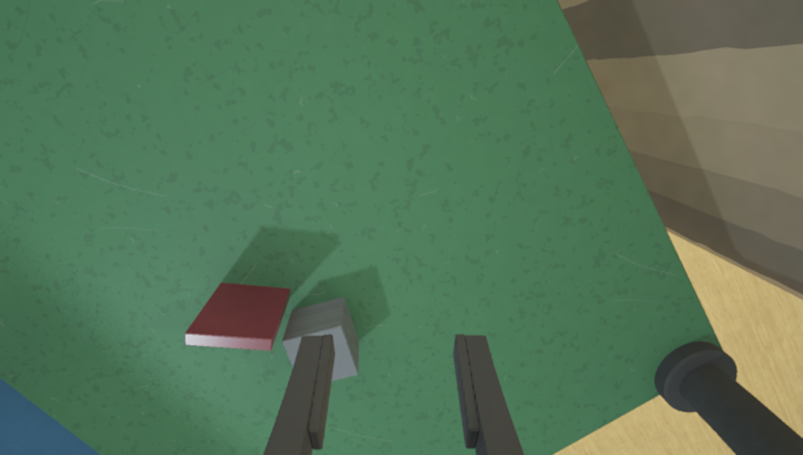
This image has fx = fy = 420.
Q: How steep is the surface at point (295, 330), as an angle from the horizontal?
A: 90°
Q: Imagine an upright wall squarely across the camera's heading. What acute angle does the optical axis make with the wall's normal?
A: 70°
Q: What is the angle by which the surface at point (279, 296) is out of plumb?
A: 0°
